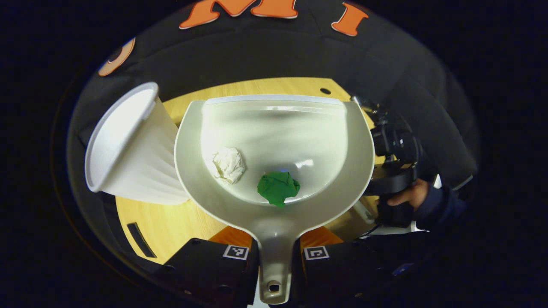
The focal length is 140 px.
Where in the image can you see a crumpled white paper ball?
[229,164]

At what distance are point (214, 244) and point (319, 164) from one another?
0.449 feet

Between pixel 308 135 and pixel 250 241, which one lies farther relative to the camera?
pixel 308 135

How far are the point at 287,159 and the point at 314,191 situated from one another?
0.167ft

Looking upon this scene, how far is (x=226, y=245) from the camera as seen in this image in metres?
0.067

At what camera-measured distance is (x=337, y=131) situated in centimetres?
15.0

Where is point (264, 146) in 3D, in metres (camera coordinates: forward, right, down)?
(0.154, -0.011, -0.011)

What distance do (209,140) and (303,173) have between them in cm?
12.1

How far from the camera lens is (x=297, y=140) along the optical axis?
15.4 cm

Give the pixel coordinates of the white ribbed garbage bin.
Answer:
[128, 149]

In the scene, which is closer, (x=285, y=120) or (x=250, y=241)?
(x=250, y=241)

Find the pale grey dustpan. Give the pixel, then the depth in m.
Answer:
(274,124), 0.151 m

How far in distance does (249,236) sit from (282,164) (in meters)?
0.093

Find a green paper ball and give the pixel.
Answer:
[278, 188]

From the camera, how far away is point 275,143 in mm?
154

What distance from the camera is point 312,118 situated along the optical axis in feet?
0.487

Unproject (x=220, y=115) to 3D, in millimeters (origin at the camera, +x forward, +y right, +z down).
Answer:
(150, -65, -55)

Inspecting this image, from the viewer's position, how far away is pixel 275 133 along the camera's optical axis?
153mm

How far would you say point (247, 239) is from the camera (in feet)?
0.271

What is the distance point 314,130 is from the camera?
152 mm

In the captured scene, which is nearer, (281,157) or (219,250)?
(219,250)
